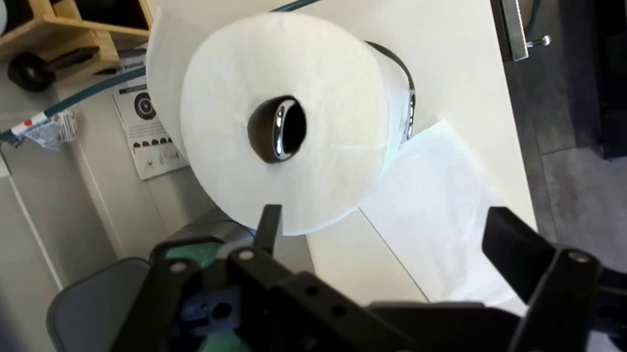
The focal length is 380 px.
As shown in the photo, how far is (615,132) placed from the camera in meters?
1.174

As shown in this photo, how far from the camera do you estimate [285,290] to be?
90 mm

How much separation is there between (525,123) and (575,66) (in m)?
0.223

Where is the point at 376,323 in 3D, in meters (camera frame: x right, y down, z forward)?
(0.013, 0.030, 0.077)

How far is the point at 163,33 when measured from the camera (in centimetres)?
31.9

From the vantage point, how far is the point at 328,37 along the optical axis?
22.1cm

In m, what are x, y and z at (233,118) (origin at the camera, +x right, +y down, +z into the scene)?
(-0.053, -0.038, 0.250)

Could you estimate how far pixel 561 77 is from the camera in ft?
4.096

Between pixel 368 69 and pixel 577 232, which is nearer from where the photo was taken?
pixel 368 69

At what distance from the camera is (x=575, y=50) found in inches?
48.00

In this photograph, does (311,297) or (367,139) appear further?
(367,139)

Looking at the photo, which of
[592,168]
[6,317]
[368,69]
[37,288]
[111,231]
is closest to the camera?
[368,69]

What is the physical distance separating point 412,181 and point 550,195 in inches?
41.80

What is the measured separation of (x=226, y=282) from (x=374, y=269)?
517mm

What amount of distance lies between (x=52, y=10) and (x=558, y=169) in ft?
4.816

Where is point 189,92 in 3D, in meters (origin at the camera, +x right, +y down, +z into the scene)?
(-0.084, -0.056, 0.254)

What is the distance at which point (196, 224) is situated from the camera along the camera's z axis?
48.6cm

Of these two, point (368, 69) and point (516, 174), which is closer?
point (368, 69)

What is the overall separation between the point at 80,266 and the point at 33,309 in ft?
0.264

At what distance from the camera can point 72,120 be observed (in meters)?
0.513

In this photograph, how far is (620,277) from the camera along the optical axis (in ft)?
0.371

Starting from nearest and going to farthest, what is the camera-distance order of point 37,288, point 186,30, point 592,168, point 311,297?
point 311,297 < point 186,30 < point 37,288 < point 592,168

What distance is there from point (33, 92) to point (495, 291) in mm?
723
